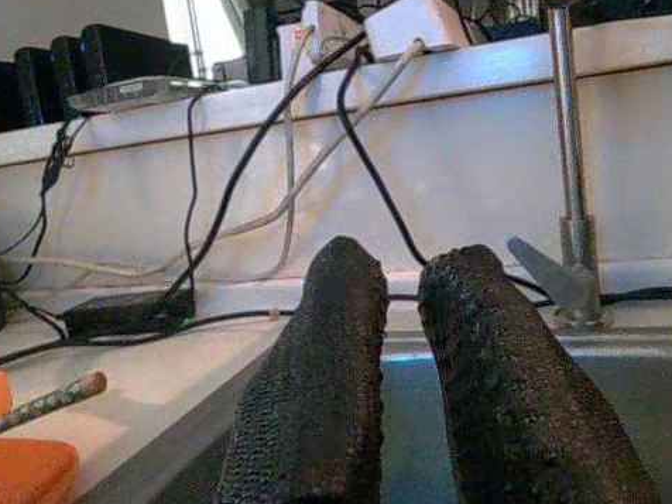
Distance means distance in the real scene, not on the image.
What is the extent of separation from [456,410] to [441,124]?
1.525ft

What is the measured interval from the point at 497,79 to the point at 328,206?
0.669ft

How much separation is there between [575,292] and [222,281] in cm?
37.7

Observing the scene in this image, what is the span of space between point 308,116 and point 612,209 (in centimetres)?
29.3

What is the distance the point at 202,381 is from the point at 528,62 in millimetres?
380

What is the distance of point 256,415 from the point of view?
0.217ft

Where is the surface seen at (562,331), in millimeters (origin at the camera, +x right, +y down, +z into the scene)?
(182, 63, 444)

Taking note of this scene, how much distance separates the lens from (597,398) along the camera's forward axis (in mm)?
66

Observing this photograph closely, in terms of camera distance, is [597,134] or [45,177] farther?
[45,177]

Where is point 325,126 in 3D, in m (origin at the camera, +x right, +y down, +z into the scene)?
(-0.009, -0.123, 0.546)

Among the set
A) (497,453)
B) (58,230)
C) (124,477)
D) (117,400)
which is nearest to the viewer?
(497,453)

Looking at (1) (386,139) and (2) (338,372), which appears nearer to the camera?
(2) (338,372)

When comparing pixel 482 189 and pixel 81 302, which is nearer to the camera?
pixel 482 189

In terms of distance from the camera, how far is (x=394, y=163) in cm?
53.5

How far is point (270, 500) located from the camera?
57 millimetres

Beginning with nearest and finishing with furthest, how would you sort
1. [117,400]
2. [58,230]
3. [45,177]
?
[117,400]
[45,177]
[58,230]

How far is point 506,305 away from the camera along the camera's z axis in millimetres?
79

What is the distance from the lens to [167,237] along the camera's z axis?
0.656m

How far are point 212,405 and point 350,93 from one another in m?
0.286

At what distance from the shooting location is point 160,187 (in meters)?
0.645

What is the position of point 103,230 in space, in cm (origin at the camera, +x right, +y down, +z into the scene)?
(-27.8, -2.6, 69.3)

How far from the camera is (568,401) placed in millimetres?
64

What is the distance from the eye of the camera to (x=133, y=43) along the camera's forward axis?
0.724m
